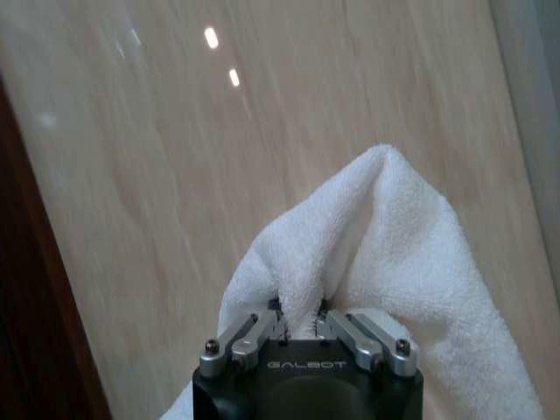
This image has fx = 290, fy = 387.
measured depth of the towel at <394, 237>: 19.2 centimeters
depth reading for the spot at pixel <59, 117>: 24.7 centimeters
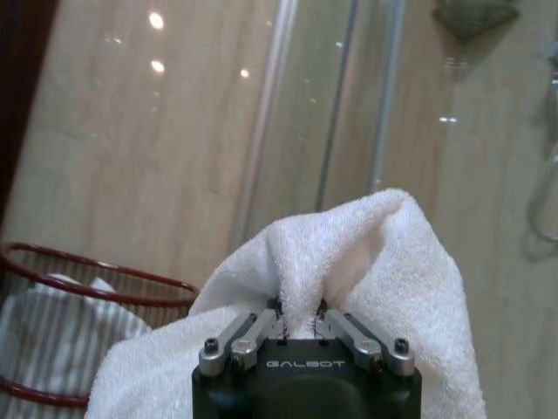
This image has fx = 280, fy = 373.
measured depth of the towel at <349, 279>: 20.5 centimeters
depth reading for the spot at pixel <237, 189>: 83.3 centimeters
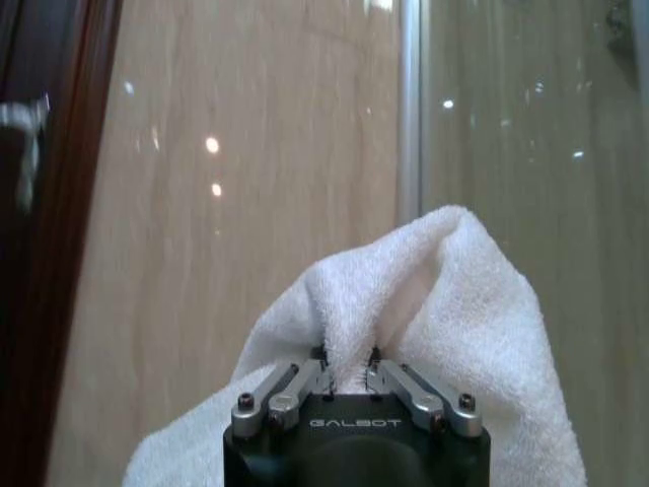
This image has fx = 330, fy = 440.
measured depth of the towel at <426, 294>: 19.6 centimeters
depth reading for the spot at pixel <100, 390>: 47.6 centimeters
